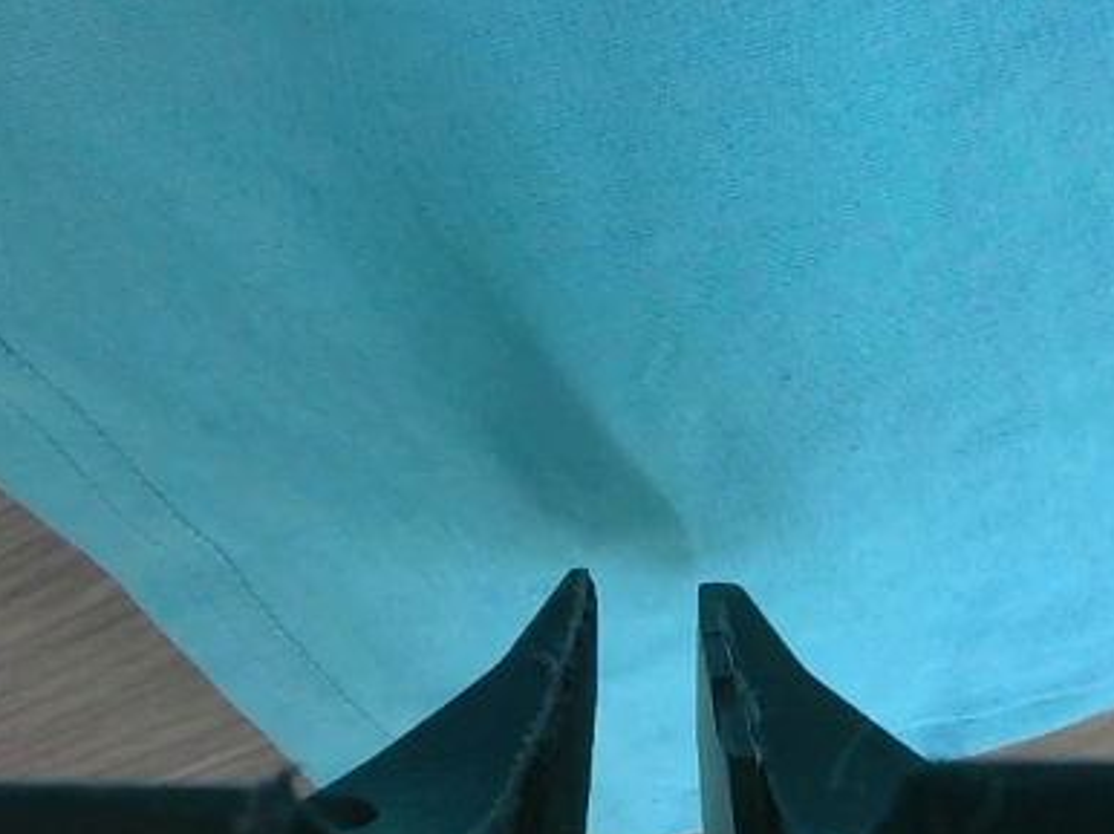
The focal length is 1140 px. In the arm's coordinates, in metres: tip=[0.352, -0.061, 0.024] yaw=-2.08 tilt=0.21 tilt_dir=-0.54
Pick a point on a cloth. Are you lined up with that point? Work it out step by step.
Cloth: pixel (1000, 214)
Where the gripper would land: (652, 546)
Offset right in the picture: about 0.038 m
Offset up in the picture: about 0.050 m
Picture right, in the arm's axes = (cos(yaw), sin(yaw)) = (cos(-2.08), sin(-2.08)) = (-0.487, -0.873)
Picture up, in the arm's axes = (-sin(yaw), cos(yaw)) = (0.873, -0.487)
Move = offset right * picture right + offset up * picture up = 0.038 * (-0.487, -0.873) + 0.050 * (0.873, -0.487) = (0.025, -0.058) m
Target = tip + move = (0.352, -0.061) + (0.025, -0.058) = (0.377, -0.119) m
Length of the move = sqrt(0.025^2 + (-0.058)^2) = 0.063 m
Lined up (within 0.02 m)? 0.063 >= 0.02, so no
